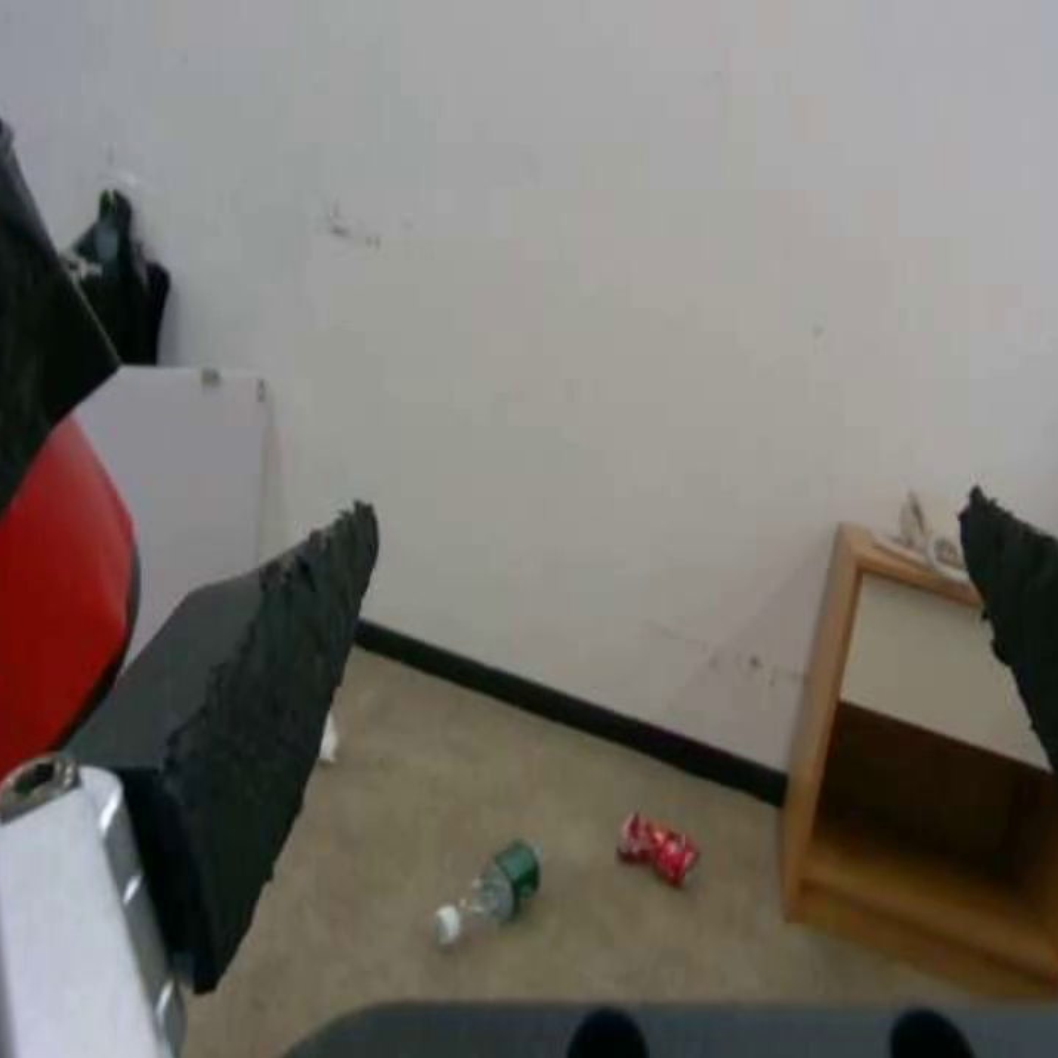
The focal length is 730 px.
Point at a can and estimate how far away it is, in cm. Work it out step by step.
Position in the image: (659, 848)
Edge pixels: (620, 831), (693, 868)
Size in pixels = √((693 − 620)² + (868 − 831)²) = 82 px
Actual size ≈ 12.2 cm
Depth = focal length × actual size / size in pixels = 730 × 12.2 / 82 = 108.6 cm
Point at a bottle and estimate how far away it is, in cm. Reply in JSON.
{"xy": [490, 891], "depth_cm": 94.3}
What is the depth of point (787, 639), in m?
1.407
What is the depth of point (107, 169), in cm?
162.9
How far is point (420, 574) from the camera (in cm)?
155.3
